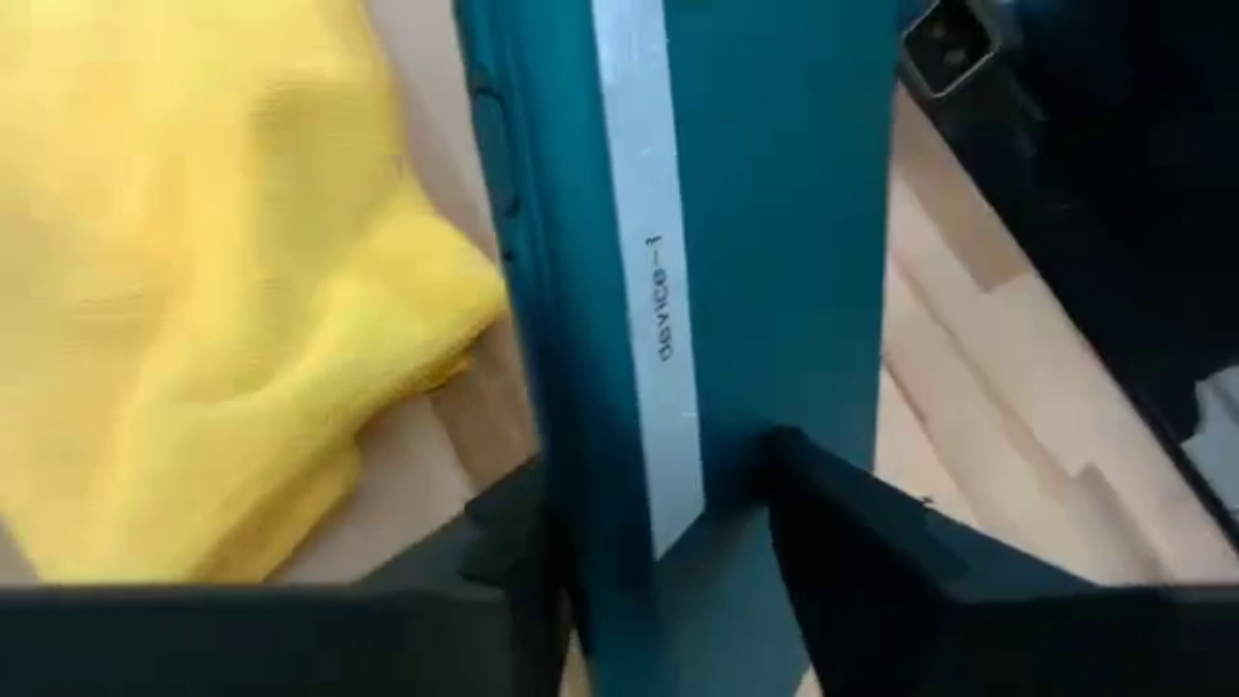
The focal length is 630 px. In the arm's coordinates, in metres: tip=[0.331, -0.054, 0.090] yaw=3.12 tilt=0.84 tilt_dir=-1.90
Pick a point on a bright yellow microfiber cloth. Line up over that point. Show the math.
Bright yellow microfiber cloth: pixel (246, 291)
Going straight down, the gripper lands at: (681, 465)
Error right in the image ≈ -0.099 m
Error up in the image ≈ 0.066 m
Image right, in the arm's axes = (cos(yaw), sin(yaw)) = (cos(3.12), sin(3.12)) = (-1.000, 0.022)
Image up, in the arm's axes = (-sin(yaw), cos(yaw)) = (-0.022, -1.000)
Move = error right · image right + error up · image up = -0.099 · (-1.000, 0.022) + 0.066 · (-0.022, -1.000) = (0.098, -0.068) m
Goal = tip + move = (0.331, -0.054) + (0.098, -0.068) = (0.429, -0.122) m
Length of the move = √(0.098² + (-0.068)²) = 0.119 m
Lined up already (within 0.02 m)? 0.119 ≥ 0.02, so no
